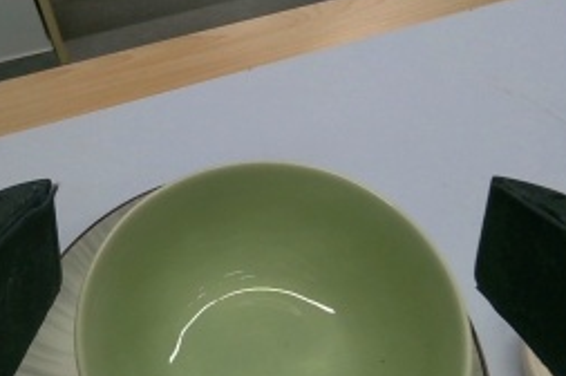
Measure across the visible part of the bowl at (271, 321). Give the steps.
True size ≈ 12.4 cm
Opposite edges: (79, 302), (461, 302)
Apparent size = 461 − 79 = 382 px
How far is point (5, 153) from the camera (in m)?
0.308
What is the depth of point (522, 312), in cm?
8.4
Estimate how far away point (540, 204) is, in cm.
8.0
